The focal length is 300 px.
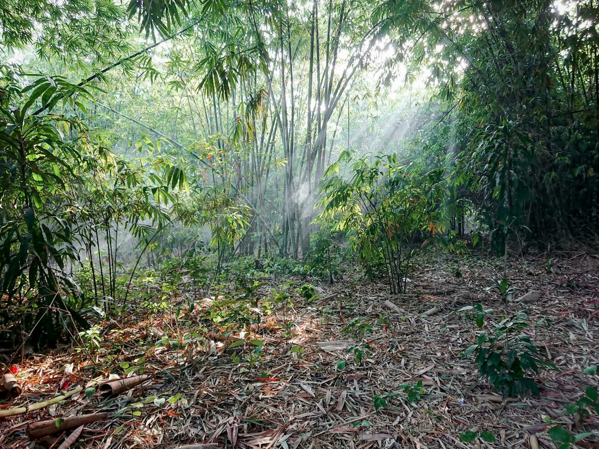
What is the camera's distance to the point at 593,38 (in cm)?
160

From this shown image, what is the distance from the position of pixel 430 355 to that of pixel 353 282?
1252 millimetres

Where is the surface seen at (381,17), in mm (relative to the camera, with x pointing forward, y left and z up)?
(2691, -722, 1832)

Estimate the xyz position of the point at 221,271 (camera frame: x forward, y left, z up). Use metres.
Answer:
(3.15, 0.81, -0.49)

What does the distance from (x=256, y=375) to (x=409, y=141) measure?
4442mm

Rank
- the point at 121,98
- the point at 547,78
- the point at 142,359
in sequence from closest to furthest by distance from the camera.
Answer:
the point at 142,359 < the point at 547,78 < the point at 121,98

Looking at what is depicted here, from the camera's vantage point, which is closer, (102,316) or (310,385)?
(310,385)

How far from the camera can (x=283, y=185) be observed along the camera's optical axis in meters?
7.11

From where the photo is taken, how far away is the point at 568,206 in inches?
102

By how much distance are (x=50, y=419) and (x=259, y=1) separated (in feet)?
7.17

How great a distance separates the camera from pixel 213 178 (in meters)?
3.07

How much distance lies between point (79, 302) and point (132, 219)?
57 cm

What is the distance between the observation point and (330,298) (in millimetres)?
2205

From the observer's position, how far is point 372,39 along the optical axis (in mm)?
2803

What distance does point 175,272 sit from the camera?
2.23 meters

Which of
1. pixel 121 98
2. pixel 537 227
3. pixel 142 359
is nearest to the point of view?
pixel 142 359

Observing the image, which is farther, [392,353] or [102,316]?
[102,316]

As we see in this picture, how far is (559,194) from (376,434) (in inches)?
107

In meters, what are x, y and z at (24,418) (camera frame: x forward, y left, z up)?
(1.00, 0.91, -0.64)

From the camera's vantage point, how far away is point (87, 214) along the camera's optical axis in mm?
1676

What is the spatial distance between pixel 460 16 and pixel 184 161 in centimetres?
266

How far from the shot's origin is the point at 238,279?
8.43 ft
